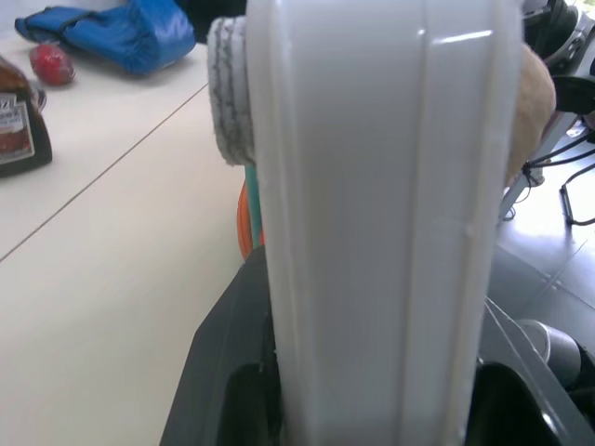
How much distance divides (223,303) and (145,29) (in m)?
0.488

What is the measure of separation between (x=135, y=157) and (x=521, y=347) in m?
0.375

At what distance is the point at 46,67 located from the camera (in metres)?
0.420

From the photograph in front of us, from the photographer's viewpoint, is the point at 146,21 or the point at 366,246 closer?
the point at 366,246

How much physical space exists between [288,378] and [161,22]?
519 millimetres

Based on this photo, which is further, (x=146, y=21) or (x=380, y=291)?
(x=146, y=21)

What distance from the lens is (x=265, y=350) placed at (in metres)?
0.062

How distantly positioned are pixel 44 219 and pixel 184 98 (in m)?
0.241

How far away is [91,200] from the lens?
31.9cm

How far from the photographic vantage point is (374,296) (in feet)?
0.190

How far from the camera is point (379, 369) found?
0.059 meters

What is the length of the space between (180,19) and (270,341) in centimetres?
54.3

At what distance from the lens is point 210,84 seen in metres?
0.058

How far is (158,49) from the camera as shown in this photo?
0.454 metres

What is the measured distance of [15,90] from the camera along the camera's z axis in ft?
1.020

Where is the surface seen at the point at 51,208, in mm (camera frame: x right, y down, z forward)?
(-204, -13, 306)

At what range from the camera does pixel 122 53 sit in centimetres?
45.4

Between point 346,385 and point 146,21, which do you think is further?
point 146,21

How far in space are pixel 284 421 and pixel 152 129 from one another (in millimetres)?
405

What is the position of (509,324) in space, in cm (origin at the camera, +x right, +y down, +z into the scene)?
(4.1, 1.9, 6.9)

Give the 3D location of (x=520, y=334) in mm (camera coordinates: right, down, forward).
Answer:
(42, 21, 68)
